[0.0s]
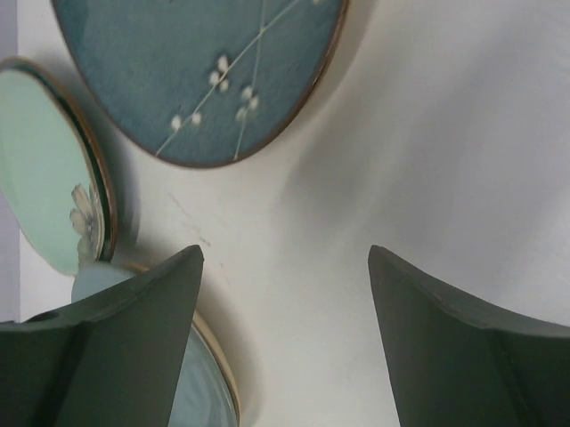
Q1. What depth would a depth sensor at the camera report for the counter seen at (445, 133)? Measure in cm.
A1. Approx. 15.9 cm

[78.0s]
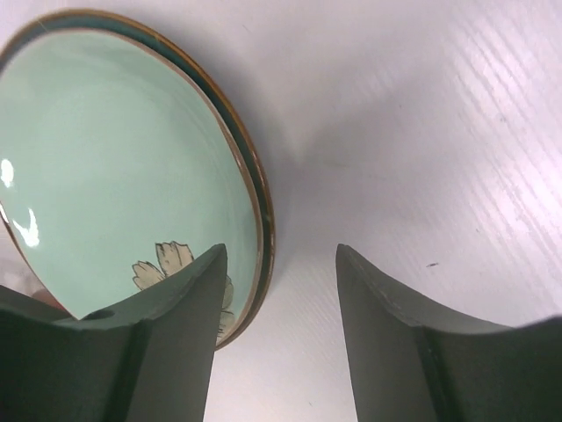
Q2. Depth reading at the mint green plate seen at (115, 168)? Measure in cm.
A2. Approx. 20.7 cm

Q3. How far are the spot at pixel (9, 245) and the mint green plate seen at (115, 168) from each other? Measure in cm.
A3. Approx. 18.2 cm

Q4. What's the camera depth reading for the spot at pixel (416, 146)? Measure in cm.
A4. Approx. 15.8 cm

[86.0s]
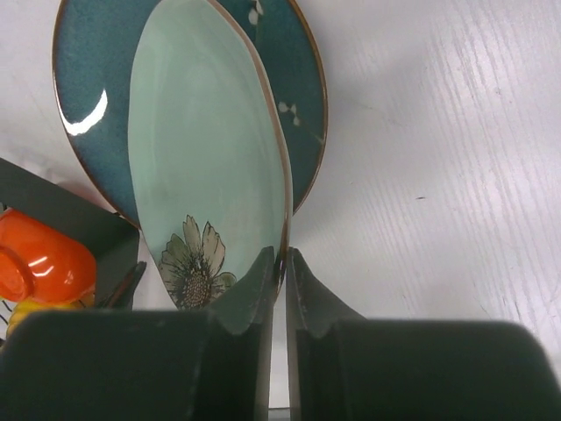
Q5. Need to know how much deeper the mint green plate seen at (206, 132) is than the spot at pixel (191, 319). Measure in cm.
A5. Approx. 16.1 cm

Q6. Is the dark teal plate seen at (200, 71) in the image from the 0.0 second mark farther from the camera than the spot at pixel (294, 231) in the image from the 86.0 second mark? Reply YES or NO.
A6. NO

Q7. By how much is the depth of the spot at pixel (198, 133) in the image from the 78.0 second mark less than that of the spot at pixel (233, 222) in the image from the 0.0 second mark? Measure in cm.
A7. 7.6 cm

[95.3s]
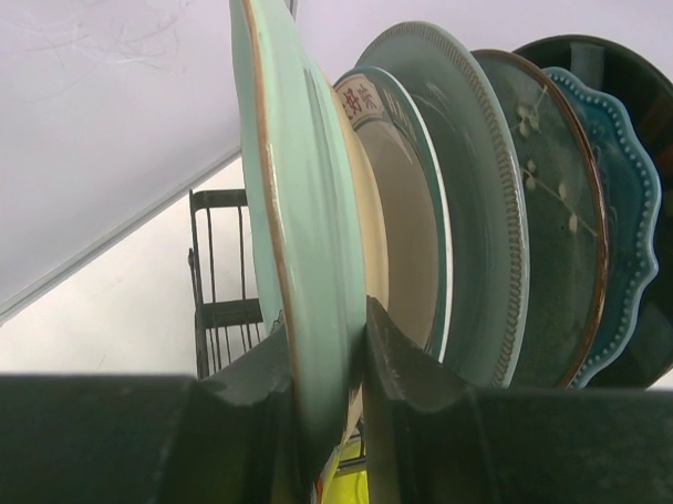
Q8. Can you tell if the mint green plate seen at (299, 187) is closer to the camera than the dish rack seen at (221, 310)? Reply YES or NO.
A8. YES

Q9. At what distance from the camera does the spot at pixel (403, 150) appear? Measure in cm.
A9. Approx. 19.8 cm

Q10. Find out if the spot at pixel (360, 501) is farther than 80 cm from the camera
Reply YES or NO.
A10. NO

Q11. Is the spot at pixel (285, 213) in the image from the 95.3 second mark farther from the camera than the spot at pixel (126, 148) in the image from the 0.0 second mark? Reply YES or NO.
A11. NO

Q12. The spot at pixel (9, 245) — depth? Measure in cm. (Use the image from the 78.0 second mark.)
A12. Approx. 30.4 cm

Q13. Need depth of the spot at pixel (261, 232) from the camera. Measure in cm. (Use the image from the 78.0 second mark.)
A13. Approx. 17.5 cm

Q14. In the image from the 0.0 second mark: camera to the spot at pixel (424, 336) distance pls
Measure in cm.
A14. Approx. 9.1 cm

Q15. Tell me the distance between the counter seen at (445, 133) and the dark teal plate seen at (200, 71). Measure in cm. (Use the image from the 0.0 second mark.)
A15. Approx. 14.5 cm

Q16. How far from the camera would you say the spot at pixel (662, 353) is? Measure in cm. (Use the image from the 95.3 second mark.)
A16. Approx. 19.6 cm

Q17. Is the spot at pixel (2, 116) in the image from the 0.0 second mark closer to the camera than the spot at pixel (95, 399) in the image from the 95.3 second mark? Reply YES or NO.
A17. NO

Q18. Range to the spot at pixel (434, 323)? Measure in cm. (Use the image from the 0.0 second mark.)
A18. Approx. 8.5 cm

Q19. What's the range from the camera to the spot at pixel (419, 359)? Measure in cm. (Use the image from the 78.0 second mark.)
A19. Approx. 5.8 cm

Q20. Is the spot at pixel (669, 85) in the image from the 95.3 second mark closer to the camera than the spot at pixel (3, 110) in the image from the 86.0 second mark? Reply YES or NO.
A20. YES

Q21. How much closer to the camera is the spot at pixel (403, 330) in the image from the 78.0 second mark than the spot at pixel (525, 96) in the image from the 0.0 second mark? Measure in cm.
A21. 7.3 cm

